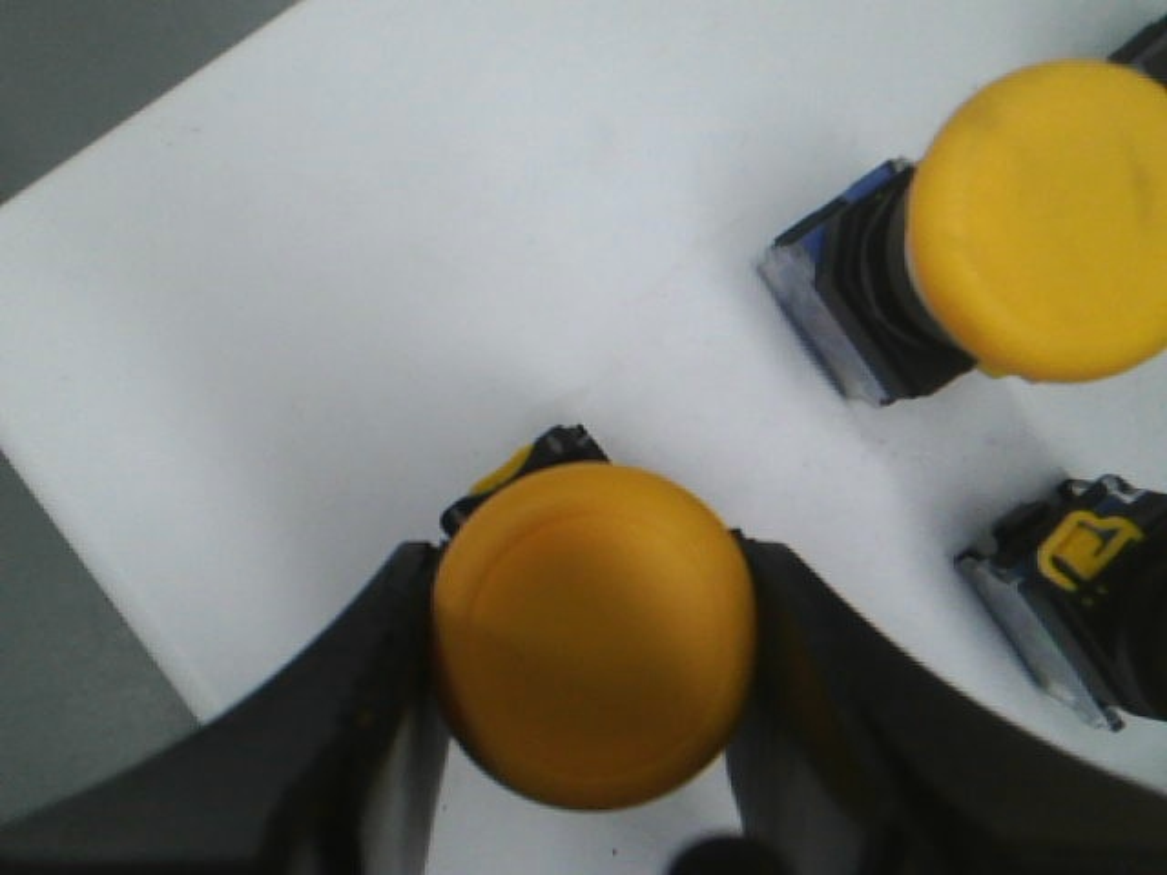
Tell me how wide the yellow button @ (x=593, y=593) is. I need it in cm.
3.7 centimeters

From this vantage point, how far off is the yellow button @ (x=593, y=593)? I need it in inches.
4.0 inches

